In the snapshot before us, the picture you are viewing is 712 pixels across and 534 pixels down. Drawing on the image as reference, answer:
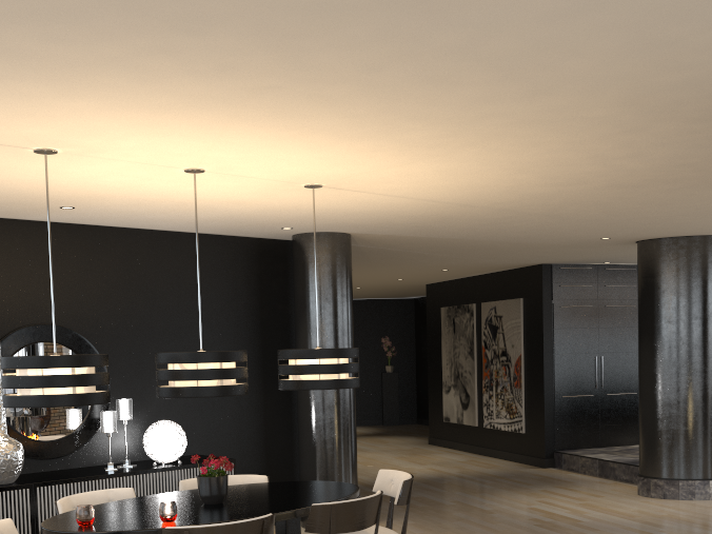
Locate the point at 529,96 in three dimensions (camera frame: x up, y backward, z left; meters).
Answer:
(0.73, -4.15, -0.75)

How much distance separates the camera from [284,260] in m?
9.06

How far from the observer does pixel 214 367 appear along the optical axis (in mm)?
5326

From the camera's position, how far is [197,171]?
559 centimetres

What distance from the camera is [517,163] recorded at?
563 centimetres

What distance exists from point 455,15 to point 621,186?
3713 millimetres

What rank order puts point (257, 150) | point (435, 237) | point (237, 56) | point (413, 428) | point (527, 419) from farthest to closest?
1. point (413, 428)
2. point (527, 419)
3. point (435, 237)
4. point (257, 150)
5. point (237, 56)

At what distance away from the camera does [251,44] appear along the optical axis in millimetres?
3399

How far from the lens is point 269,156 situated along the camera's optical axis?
5.26 metres

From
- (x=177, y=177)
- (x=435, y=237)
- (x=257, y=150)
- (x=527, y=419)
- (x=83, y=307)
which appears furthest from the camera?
(x=527, y=419)

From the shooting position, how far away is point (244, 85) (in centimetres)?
390

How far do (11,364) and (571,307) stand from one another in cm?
910

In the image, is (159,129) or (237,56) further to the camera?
(159,129)

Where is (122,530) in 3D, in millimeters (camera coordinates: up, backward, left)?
(-1345, -4659, 1201)

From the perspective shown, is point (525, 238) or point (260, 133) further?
point (525, 238)

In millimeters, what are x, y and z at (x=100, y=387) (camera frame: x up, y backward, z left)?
(-983, -7609, 2096)

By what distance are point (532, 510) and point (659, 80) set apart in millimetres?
6055

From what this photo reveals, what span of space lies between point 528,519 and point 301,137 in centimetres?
519

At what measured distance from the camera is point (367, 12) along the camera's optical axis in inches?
122

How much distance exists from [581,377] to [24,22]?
34.3ft

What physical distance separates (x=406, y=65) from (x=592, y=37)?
27.5 inches

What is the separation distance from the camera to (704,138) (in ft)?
16.6

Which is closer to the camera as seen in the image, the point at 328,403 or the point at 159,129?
the point at 159,129
